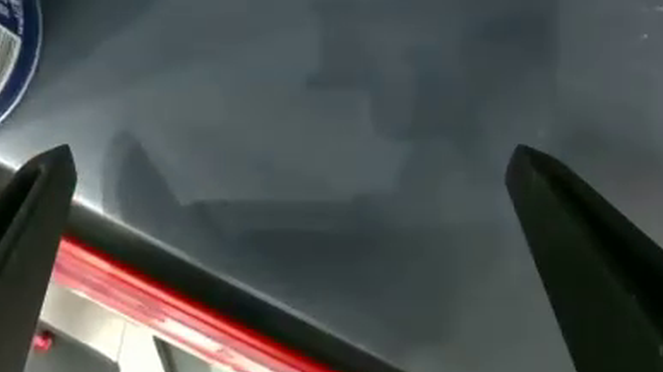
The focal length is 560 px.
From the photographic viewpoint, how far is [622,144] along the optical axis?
17.3 centimetres

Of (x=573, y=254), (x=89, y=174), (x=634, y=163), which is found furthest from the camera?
(x=634, y=163)

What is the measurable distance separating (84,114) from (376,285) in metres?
0.091

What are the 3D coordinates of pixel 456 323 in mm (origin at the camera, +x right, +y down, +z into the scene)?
(33, 37, 161)

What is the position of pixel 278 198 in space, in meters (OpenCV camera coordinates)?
(-0.014, 0.004, 0.153)

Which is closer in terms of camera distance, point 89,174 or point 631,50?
point 89,174

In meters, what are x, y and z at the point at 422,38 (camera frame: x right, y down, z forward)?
(0.025, -0.041, 0.164)

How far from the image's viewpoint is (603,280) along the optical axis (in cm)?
9.9

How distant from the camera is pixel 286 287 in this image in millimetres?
153

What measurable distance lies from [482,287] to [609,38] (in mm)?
80

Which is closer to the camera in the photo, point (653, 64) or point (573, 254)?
point (573, 254)

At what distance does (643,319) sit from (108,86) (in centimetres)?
12.7

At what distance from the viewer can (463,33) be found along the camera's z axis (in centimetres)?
16.6

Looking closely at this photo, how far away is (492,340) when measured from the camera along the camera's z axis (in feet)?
0.532

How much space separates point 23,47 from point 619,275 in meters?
0.139

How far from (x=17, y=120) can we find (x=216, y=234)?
6.2 cm

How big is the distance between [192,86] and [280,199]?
1.53 inches

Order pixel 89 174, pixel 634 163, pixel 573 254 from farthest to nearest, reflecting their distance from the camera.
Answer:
pixel 634 163 → pixel 89 174 → pixel 573 254

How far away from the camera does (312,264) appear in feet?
0.506

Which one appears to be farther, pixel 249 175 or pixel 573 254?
pixel 249 175

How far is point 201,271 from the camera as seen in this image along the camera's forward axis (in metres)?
0.150

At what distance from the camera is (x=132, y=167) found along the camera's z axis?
0.479 ft

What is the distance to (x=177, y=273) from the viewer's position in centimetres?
15.1
